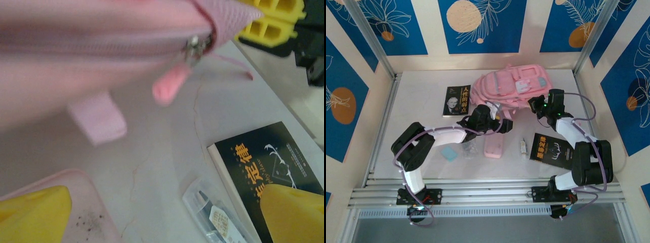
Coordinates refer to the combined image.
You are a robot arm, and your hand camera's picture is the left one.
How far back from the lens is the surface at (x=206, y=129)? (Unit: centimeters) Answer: I'd say 29.3 cm.
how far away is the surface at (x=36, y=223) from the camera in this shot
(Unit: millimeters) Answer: Depth: 70 mm.
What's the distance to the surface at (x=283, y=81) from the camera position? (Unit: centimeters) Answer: It's 50.1 cm away.
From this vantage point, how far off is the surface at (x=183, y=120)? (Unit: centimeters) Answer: Estimated at 27.8 cm.
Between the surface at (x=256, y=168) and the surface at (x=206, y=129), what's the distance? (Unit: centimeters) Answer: ~8.9 cm
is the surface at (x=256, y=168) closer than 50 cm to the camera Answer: Yes
